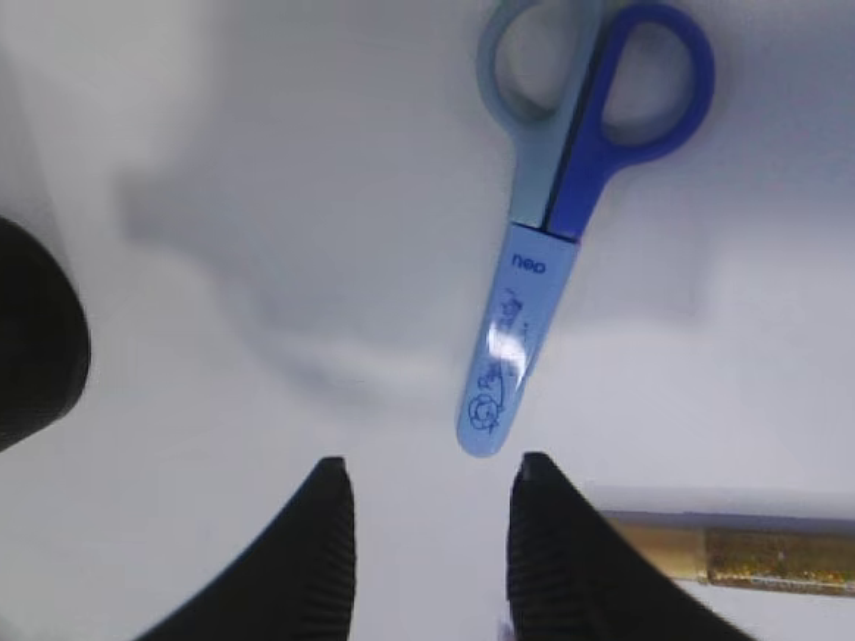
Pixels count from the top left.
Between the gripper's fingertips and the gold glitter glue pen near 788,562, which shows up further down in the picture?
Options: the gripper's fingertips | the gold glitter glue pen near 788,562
the gold glitter glue pen near 788,562

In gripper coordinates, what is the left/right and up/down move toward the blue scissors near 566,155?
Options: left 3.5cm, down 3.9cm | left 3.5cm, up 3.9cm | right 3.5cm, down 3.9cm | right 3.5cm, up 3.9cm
right 3.5cm, up 3.9cm

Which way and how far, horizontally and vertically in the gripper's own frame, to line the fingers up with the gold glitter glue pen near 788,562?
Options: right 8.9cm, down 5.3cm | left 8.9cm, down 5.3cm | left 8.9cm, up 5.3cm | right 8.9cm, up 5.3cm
right 8.9cm, down 5.3cm

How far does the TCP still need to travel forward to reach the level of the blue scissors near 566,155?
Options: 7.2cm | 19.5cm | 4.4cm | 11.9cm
7.2cm

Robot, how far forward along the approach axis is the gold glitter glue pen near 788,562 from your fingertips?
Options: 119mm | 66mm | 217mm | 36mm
36mm

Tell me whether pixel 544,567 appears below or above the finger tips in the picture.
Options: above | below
below

